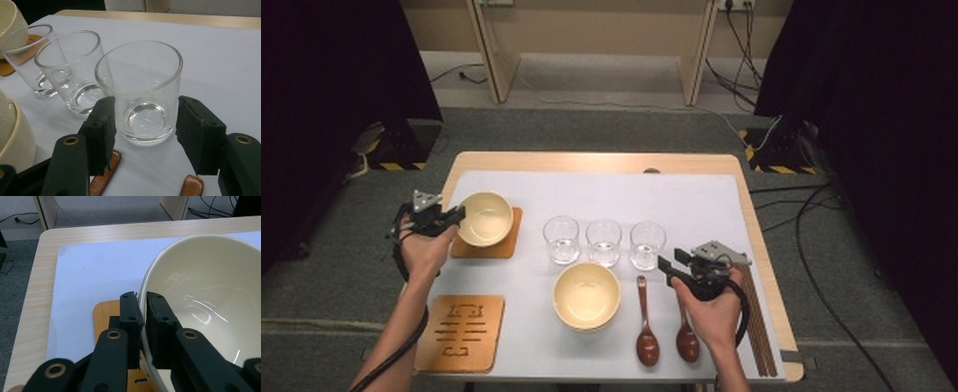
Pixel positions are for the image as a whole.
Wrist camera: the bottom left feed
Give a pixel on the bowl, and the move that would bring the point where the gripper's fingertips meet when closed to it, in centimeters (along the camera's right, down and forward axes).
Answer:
[222,294], offset (6.3, -0.7, 2.1)

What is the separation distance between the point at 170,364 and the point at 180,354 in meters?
0.011

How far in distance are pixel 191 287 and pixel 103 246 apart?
18.2 cm

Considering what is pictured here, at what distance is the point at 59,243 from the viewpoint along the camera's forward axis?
31.0cm

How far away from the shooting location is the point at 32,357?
0.175 meters

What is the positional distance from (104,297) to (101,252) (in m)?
0.090

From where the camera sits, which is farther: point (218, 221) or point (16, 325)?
point (16, 325)

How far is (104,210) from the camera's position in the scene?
191.0cm

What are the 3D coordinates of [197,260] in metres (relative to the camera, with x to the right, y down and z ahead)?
(0.044, -0.022, 0.118)

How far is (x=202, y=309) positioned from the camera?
0.467 ft

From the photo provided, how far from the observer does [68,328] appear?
6.98 inches

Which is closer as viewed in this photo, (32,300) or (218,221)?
(32,300)

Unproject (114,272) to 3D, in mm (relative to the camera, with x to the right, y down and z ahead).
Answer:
(-21, -29, 237)

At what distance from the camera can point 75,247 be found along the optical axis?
0.272 meters

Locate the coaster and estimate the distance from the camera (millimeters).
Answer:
(103, 313), 187 millimeters

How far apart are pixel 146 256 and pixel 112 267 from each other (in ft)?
0.183

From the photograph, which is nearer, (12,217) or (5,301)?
(5,301)

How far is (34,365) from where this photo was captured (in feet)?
0.559

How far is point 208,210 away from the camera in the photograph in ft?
6.383
